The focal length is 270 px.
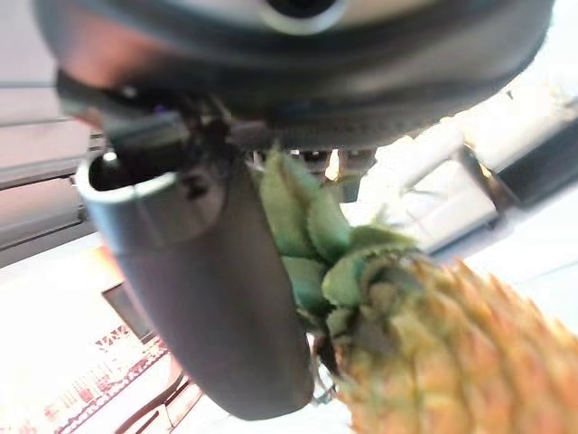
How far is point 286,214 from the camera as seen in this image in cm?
8.1

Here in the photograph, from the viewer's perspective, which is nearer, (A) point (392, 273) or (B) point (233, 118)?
(B) point (233, 118)

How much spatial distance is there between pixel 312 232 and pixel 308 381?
0.048 metres

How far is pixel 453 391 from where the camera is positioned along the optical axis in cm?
6.8

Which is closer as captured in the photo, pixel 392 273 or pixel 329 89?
pixel 329 89

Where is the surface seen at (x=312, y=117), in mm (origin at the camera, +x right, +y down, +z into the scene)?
(5, -22, 55)

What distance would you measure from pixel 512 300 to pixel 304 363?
65 millimetres

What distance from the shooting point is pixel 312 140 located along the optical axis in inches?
2.44

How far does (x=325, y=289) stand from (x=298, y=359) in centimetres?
2.2

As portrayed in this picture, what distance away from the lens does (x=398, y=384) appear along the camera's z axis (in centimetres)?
7.3

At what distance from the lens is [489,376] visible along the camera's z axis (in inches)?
2.59

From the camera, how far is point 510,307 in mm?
77

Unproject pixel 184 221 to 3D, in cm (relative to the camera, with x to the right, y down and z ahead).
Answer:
(-1.8, 0.0, 4.8)

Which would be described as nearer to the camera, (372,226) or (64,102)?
(64,102)

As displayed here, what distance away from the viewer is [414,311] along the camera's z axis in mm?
75

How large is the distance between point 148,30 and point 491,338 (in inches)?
3.82

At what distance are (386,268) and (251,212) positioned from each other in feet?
0.149

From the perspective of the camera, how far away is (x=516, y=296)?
8.4 centimetres

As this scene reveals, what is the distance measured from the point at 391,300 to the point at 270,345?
0.036 m

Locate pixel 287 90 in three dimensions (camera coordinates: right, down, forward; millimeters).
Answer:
(1, -24, 50)

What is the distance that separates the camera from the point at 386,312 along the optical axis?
0.076 m
